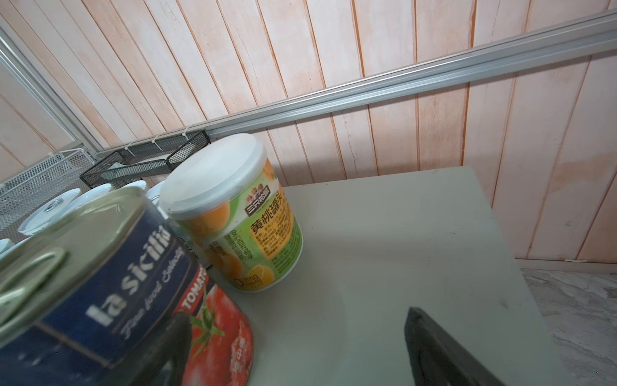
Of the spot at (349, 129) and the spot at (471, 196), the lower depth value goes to the spot at (471, 196).
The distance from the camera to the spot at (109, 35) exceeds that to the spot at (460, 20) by 0.136 m.
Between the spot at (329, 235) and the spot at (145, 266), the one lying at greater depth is the spot at (329, 235).
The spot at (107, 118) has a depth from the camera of 0.583 m.
